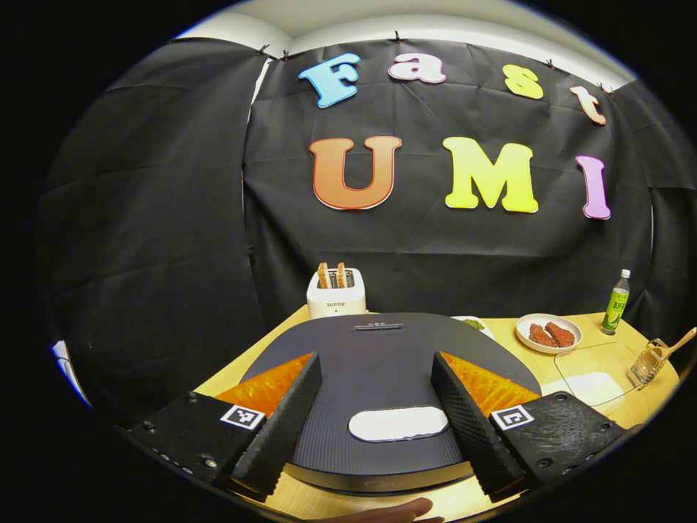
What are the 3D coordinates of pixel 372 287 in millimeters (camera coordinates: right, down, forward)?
(81, 99, 774)

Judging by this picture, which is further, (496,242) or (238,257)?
(238,257)

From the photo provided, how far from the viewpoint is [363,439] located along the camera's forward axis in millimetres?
84

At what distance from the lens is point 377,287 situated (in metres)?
0.771

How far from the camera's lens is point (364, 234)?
2.469ft

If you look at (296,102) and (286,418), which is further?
(296,102)

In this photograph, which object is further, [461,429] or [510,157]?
[510,157]

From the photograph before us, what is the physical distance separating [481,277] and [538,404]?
74.5 cm

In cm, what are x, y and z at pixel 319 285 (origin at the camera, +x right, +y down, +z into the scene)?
(-6.7, 6.1, 51.4)

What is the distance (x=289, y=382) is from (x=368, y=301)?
692mm

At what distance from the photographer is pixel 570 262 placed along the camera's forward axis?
1.872ft

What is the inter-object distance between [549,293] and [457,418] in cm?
89.1

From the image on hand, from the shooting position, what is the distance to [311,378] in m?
0.122

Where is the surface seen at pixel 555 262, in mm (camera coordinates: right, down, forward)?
(747, 3, 595)

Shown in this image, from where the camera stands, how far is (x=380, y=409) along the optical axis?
0.108m

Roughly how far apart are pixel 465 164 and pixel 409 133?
227mm

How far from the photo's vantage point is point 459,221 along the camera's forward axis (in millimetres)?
685

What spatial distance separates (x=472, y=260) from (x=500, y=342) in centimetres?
33.7

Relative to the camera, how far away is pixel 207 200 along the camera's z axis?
2.185 feet

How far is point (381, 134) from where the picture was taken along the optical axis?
0.691 m

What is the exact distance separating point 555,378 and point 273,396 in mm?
511
